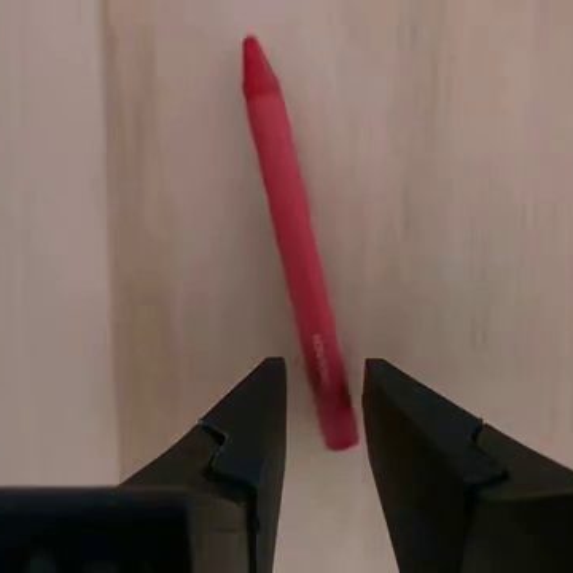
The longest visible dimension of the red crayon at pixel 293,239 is 8.7 centimeters.
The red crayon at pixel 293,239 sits 10.3 centimeters from the camera.
